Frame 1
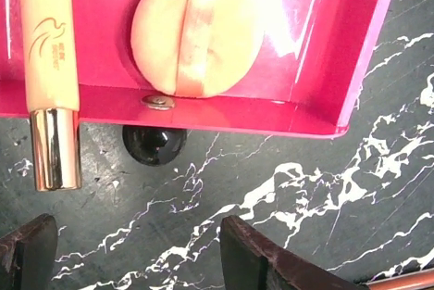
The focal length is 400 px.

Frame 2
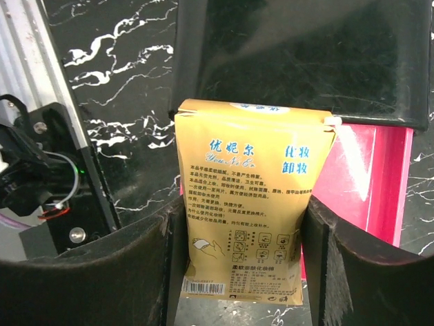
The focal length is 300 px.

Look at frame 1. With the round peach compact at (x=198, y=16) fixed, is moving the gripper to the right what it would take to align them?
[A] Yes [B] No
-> A
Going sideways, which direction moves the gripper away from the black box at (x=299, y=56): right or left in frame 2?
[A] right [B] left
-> B
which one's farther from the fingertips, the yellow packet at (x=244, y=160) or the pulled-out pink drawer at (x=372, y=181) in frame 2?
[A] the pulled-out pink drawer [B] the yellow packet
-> A
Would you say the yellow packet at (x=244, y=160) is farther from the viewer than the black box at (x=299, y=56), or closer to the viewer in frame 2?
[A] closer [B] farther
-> A
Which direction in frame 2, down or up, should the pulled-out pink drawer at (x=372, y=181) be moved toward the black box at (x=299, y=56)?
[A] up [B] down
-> A
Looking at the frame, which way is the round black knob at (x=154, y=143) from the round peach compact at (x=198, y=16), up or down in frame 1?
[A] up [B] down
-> B
